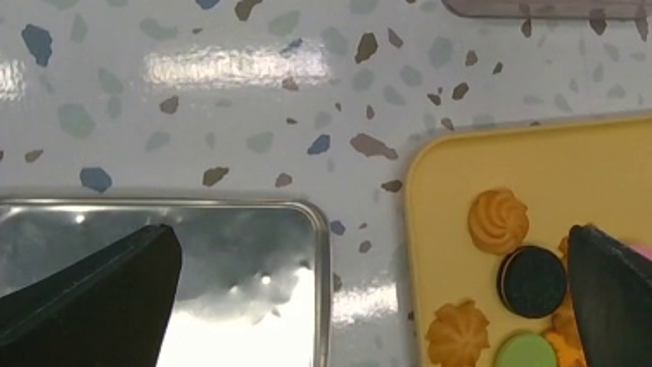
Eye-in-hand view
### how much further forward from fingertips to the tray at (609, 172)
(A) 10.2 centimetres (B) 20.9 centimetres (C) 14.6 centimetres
(B)

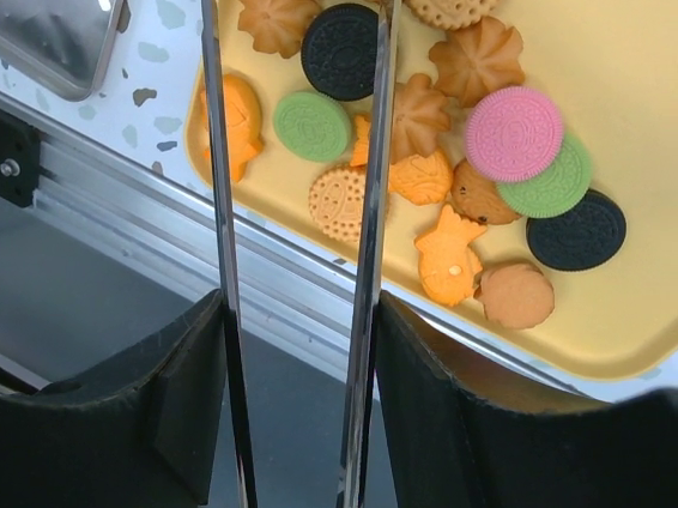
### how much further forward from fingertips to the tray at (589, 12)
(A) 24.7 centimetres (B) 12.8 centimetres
(B)

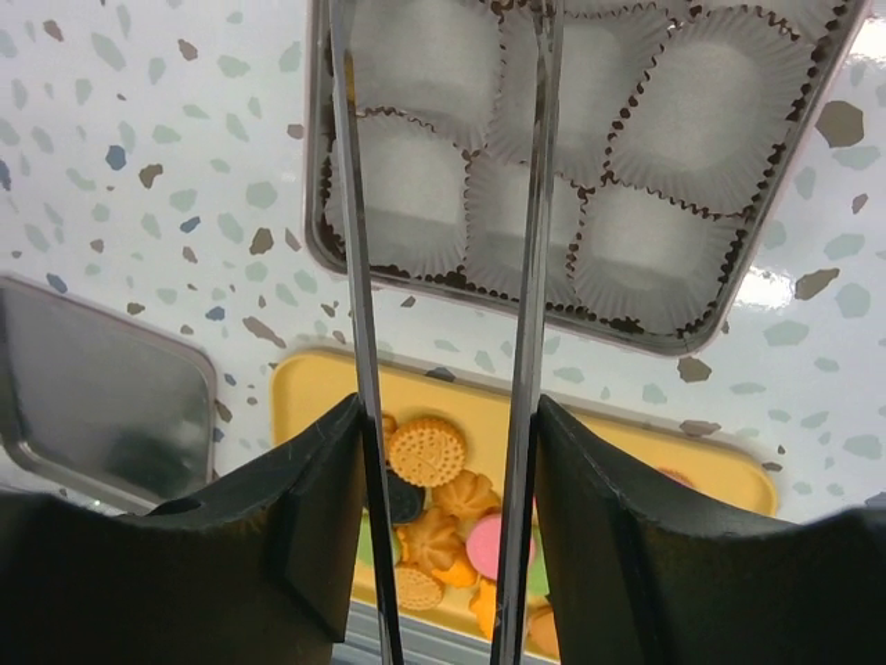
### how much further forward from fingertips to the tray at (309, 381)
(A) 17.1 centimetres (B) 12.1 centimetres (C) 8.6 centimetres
(B)

